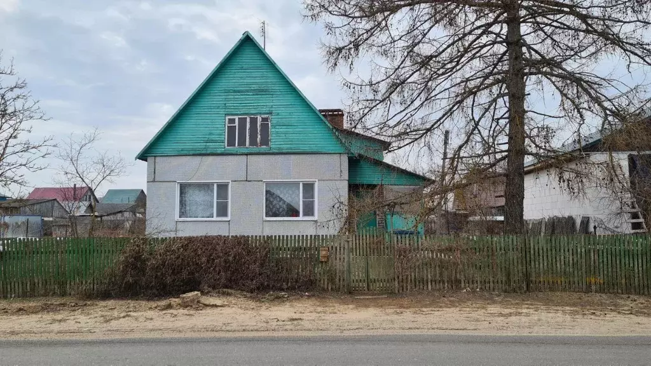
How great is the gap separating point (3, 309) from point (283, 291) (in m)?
5.89

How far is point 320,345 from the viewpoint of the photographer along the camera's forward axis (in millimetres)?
7234

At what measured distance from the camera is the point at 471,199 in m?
12.6

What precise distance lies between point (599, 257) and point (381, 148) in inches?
227

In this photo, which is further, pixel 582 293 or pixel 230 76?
pixel 230 76

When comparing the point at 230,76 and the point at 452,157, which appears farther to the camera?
the point at 230,76

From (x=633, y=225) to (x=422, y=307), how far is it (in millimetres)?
10556

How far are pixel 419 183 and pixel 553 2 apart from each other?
6498mm

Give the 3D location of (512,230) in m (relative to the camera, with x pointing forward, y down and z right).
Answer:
(12.86, 1.23, 4.85)

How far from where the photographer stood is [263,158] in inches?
645

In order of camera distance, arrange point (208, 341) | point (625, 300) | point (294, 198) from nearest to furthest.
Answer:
point (208, 341) < point (625, 300) < point (294, 198)

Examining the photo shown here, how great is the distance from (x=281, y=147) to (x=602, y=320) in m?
10.5

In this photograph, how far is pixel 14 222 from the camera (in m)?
42.5

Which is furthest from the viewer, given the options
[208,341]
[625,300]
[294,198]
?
[294,198]

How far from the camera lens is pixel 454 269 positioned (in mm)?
11586

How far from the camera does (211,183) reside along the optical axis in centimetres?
1648

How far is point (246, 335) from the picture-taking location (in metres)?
7.98

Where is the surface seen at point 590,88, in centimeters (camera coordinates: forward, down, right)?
(1198, -230, 642)

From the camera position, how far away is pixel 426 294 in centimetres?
1139

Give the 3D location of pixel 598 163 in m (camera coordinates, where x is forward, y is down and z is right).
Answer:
(11.32, -0.44, 6.25)

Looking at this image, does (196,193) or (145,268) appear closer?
(145,268)

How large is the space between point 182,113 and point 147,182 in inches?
102

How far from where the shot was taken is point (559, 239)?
11633 mm
